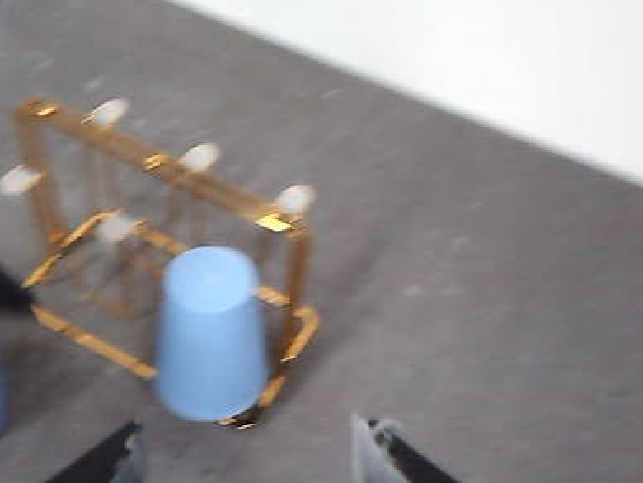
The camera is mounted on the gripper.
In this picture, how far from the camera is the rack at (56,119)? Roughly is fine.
About 51 centimeters.

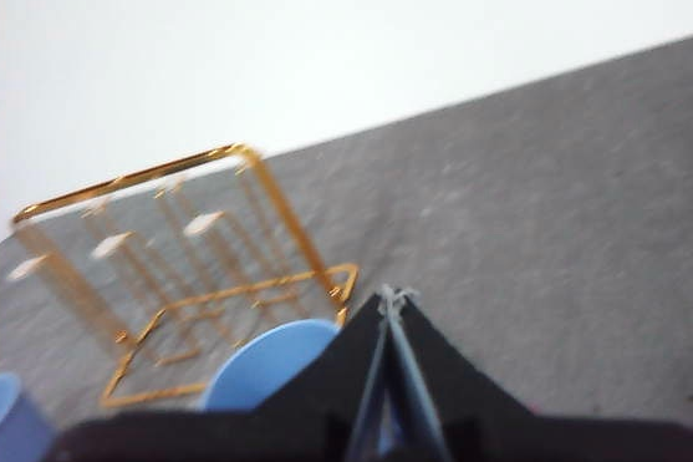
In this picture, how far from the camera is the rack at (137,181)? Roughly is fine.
About 42 centimeters.

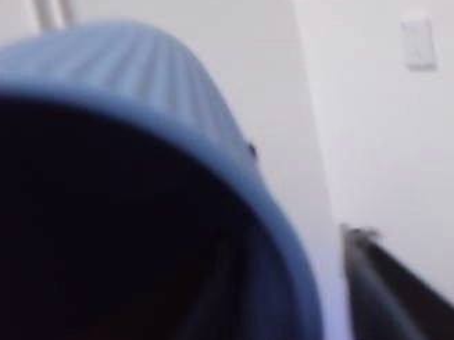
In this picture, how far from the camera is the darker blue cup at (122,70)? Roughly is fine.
About 11 centimeters.

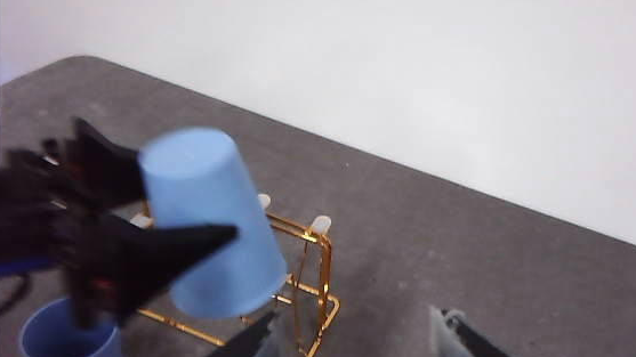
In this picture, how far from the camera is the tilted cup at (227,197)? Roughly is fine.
About 33 centimeters.

